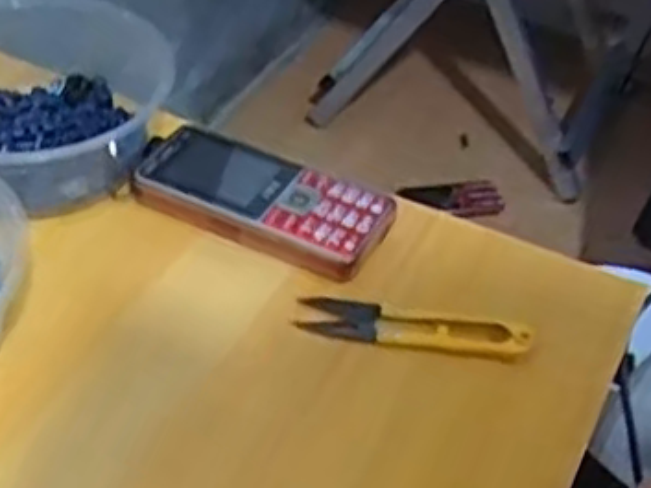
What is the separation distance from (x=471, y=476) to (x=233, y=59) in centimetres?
109.7

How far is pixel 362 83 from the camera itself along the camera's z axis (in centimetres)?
147.8

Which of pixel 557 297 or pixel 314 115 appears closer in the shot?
pixel 557 297

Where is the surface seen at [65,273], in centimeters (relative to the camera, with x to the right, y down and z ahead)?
(-12.4, 1.4, 51.5)

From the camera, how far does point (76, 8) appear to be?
1.949 ft

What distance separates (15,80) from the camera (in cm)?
66.3

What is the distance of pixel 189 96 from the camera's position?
1.44 meters

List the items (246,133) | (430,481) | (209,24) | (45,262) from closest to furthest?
(430,481) → (45,262) → (209,24) → (246,133)

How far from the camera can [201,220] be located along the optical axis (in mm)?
540

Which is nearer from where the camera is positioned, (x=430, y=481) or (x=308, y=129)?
(x=430, y=481)

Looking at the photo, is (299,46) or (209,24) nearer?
(209,24)

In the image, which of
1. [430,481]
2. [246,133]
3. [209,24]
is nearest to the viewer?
[430,481]

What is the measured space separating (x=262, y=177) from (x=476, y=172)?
1020 millimetres

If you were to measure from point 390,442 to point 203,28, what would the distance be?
100.9cm

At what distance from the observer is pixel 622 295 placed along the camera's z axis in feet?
1.75

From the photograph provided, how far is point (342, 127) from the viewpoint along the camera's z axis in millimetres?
1533

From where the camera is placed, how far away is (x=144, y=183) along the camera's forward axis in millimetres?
546

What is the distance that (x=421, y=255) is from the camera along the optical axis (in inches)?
20.71

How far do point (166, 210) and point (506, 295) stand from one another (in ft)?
0.57

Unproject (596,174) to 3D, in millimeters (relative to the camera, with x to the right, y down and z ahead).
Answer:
(424, -110, 1712)

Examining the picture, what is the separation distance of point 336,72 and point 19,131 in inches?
36.42

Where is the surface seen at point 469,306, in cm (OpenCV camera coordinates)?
(6.7, 2.9, 50.7)

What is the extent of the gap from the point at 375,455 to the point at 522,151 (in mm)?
1100
